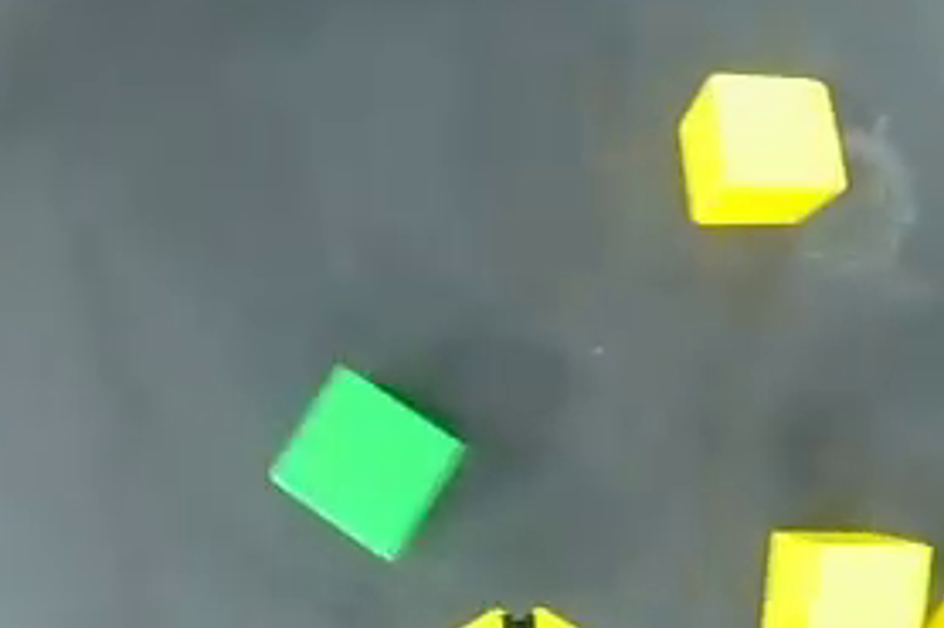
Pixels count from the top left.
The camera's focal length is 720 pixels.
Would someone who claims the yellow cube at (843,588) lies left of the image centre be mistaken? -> yes
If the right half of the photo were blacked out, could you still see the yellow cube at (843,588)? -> no
